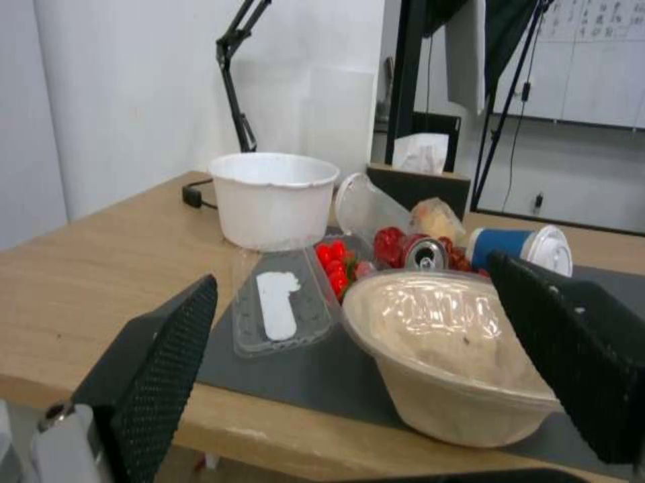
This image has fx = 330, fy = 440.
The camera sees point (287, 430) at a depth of 25 cm.
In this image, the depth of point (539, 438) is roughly 26 cm.
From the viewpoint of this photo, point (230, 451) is 24 cm away.
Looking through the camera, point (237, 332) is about 32 cm away.
